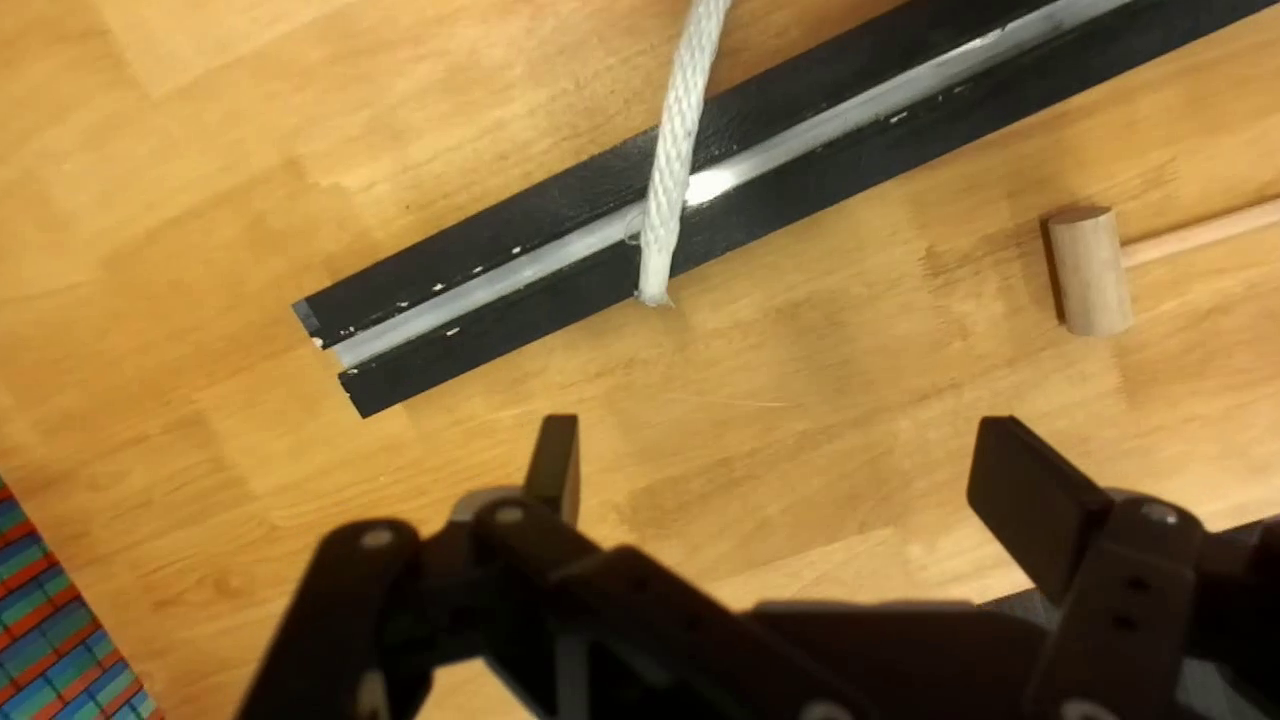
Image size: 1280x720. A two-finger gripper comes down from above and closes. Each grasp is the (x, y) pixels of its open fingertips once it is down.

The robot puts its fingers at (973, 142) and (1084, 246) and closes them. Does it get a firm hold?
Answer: No

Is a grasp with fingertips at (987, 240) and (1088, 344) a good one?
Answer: No

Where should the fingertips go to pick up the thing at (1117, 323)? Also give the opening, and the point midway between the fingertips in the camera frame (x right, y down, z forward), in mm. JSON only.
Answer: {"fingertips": [[1031, 282], [1126, 255]], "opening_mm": 48, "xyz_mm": [230, -50, 388]}

